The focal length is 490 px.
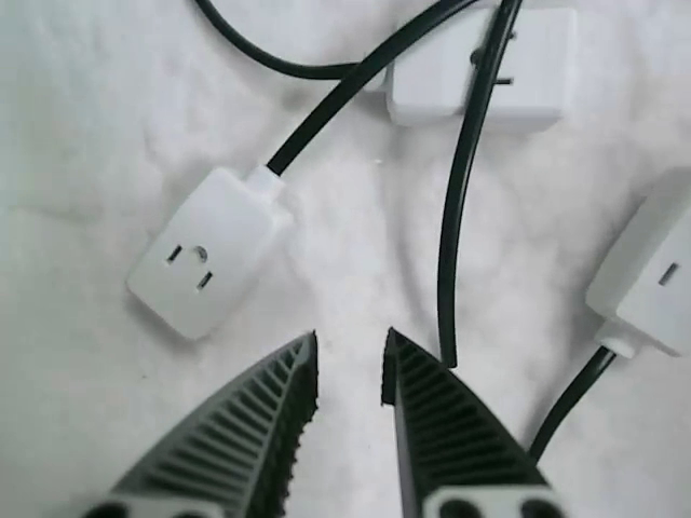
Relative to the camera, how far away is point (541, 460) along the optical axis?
14.6 cm

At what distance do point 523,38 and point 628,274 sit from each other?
6.6cm

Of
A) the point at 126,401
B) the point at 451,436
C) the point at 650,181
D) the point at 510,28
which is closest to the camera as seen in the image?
the point at 451,436

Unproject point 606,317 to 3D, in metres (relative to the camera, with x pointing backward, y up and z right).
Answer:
(-0.132, -0.017, 0.072)

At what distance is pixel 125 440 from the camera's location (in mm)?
157

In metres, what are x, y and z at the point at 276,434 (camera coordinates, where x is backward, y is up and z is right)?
(-0.092, -0.034, -0.011)

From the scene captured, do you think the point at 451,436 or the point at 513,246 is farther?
the point at 513,246

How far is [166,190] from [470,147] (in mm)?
87

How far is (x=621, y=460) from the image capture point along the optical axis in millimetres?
145

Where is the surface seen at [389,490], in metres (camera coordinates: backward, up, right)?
(-0.152, -0.073, 0.016)

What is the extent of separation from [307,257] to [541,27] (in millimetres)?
83

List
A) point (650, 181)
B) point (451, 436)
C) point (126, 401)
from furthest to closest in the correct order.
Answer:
point (126, 401), point (650, 181), point (451, 436)

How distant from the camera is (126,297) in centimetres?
15.1

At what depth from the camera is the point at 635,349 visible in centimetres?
13.1

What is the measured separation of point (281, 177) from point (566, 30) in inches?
3.14

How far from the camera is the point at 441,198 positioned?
0.455 feet

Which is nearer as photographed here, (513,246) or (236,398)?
(236,398)

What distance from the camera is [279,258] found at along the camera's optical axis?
0.475ft

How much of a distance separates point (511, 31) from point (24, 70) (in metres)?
0.135

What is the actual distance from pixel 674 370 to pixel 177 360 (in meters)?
0.146

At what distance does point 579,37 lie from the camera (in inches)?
5.10

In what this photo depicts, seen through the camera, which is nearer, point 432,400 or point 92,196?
point 432,400

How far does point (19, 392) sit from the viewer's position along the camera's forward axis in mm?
159
